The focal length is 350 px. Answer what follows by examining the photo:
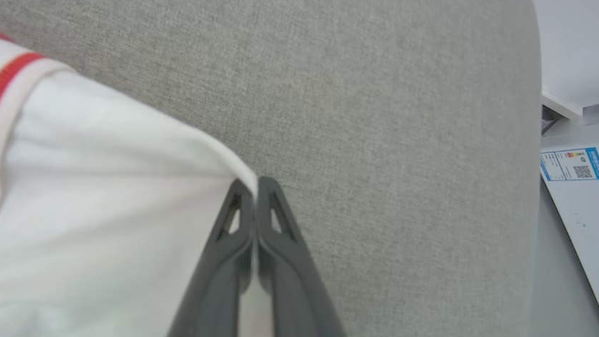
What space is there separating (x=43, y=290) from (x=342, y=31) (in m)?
0.189

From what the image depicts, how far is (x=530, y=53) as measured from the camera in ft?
0.995

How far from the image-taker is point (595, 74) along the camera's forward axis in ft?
2.318

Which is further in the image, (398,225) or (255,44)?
(398,225)

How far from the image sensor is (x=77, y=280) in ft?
0.386

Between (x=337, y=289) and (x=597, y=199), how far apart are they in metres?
0.817

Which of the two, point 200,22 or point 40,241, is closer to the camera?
point 40,241

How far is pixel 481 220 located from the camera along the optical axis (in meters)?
0.242

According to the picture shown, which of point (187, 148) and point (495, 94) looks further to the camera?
point (495, 94)

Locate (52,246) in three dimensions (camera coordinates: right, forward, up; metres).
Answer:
(-0.087, 0.113, -0.028)

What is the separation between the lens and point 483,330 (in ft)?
0.774

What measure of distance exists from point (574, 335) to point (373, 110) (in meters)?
0.955

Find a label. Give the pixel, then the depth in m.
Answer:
(574, 164), 0.769 m

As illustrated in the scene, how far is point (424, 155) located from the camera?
0.220 metres

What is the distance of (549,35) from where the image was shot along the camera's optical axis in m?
0.625

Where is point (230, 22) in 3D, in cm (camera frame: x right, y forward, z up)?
(-3.3, 16.8, 7.1)

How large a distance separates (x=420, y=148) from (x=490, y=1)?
14.9 cm

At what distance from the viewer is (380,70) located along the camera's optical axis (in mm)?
211
